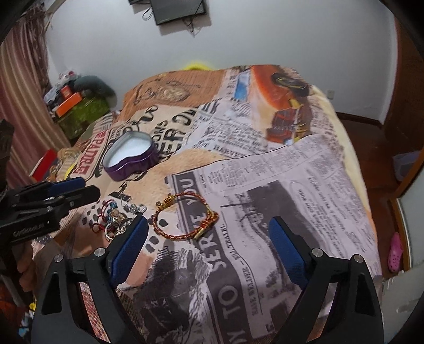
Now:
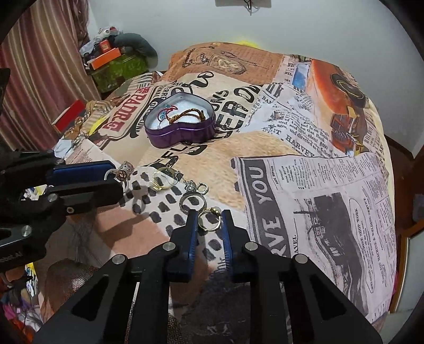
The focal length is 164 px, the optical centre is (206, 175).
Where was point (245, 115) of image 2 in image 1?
[182, 138]
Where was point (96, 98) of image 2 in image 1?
[66, 145]
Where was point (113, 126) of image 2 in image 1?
[81, 170]
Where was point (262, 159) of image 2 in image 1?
[191, 171]
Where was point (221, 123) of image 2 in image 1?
[164, 150]
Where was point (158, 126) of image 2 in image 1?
[113, 164]
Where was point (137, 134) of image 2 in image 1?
[100, 173]
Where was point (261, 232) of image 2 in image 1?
[190, 225]
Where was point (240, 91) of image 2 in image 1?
[177, 118]
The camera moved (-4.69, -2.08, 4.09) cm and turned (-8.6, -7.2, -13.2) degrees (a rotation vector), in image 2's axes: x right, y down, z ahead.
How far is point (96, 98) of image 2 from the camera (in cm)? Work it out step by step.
In image 1: (66, 145)
Lens distortion: too large to triangulate
Depth by eye ≈ 133.5 cm
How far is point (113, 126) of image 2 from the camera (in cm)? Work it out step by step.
In image 1: (81, 170)
Lens distortion: too large to triangulate
Depth by eye ≈ 24.7 cm
